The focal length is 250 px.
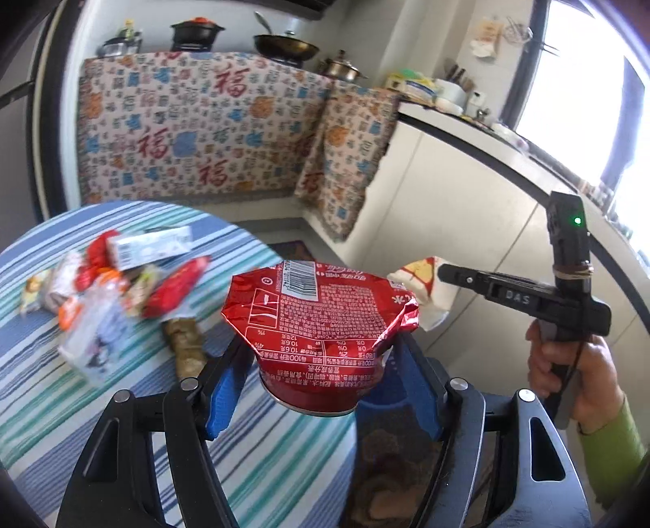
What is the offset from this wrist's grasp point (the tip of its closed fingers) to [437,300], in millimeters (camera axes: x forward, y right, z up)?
(65, 97, 8)

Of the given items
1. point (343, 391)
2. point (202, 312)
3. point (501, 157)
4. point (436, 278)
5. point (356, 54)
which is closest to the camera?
point (343, 391)

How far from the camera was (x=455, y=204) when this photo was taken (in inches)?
23.72

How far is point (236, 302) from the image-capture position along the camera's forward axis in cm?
10.4

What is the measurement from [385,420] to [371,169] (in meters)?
0.81

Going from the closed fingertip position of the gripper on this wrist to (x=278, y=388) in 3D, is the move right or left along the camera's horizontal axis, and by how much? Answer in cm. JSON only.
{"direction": "left", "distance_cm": 1.9}

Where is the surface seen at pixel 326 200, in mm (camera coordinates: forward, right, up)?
(976, 15, 273)

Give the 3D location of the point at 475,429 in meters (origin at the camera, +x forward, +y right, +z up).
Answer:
(0.050, 0.043, -0.045)

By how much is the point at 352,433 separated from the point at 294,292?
191 mm

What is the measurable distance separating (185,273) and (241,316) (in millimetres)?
221

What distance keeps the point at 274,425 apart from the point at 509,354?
2.071ft

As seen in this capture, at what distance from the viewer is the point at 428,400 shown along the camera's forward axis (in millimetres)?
71

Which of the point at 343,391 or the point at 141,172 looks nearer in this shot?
the point at 343,391

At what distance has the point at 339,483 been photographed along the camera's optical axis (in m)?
0.17

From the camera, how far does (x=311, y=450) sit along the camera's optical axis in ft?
0.62

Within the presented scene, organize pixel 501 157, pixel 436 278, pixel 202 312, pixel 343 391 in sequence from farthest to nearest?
pixel 501 157
pixel 202 312
pixel 436 278
pixel 343 391

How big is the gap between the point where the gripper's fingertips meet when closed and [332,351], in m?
0.04

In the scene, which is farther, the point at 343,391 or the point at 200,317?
the point at 200,317

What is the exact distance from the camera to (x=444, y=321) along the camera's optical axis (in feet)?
2.22

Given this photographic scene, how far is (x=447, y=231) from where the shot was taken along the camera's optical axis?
638 millimetres

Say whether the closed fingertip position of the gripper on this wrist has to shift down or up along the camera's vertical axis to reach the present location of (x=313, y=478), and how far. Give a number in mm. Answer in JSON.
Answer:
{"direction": "down", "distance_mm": 155}

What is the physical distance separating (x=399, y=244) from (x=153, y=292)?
0.71m

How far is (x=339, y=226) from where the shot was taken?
0.96 meters

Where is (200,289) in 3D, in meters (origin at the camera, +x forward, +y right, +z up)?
(0.303, -0.162, -0.028)

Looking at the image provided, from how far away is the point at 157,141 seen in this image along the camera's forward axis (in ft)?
2.01

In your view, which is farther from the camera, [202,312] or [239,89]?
[239,89]

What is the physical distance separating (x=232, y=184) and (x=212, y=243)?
61.6 centimetres
